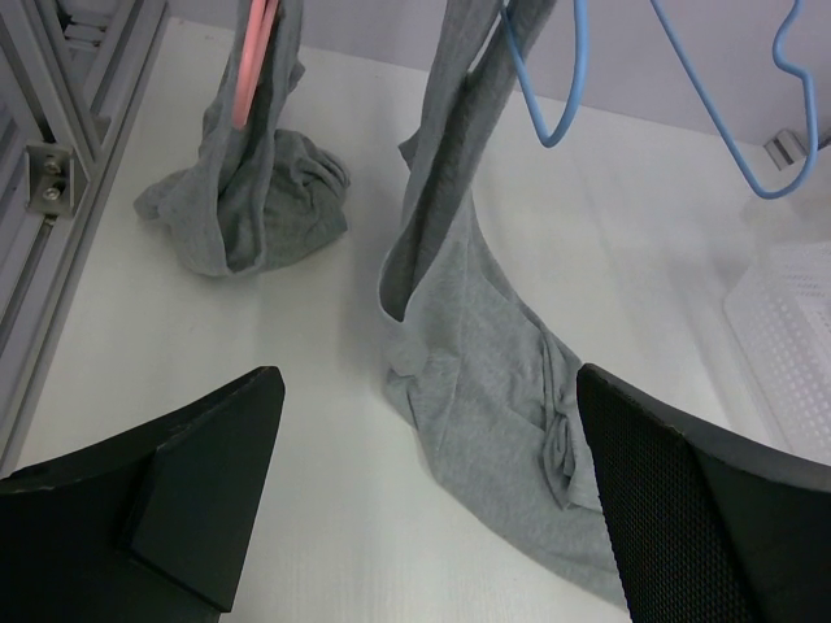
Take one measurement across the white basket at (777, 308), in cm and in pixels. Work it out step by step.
Physical span ≈ 20.7 cm
Edge pixels: (777, 245), (777, 425)
Span in the image = 425 - 245 = 180 px
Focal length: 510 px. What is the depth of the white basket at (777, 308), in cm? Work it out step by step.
Depth = focal length * physical span / span in the image = 510 * 20.7 / 180 = 58.6 cm
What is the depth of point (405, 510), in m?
0.410
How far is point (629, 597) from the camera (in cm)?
11.1
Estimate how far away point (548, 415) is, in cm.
47.0
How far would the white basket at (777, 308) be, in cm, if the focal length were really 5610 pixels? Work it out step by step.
Depth = focal length * physical span / span in the image = 5610 * 20.7 / 180 = 645.1 cm
